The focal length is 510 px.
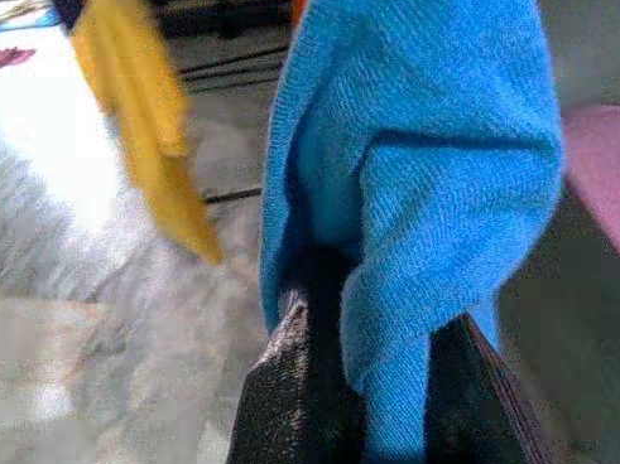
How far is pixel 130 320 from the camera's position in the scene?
1.066 metres

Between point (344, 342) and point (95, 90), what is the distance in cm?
73.8

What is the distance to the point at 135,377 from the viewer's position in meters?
0.963

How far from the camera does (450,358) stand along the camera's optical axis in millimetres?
60

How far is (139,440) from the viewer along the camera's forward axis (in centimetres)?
87.1

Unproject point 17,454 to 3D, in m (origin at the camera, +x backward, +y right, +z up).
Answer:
(-0.869, -0.504, -0.384)

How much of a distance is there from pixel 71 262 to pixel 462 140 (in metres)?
1.289

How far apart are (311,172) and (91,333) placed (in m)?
1.089

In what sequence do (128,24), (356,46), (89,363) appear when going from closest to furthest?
(356,46) → (128,24) → (89,363)

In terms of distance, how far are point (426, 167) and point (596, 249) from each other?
62.6 centimetres

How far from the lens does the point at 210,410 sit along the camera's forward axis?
2.964ft

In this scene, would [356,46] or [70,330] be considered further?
[70,330]

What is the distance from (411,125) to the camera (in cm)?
6.3

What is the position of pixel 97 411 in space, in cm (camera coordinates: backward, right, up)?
(-91.5, -38.4, -32.6)

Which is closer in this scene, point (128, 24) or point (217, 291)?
point (128, 24)

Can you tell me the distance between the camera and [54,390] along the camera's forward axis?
953 mm

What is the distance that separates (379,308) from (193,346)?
1004mm

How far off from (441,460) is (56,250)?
134.8 centimetres

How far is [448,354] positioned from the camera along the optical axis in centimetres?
6.1

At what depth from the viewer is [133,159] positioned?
2.516 feet

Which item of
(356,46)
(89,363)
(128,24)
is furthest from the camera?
(89,363)

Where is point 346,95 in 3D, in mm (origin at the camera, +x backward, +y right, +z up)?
(-66, 5, 17)

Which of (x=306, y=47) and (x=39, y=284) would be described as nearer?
(x=306, y=47)
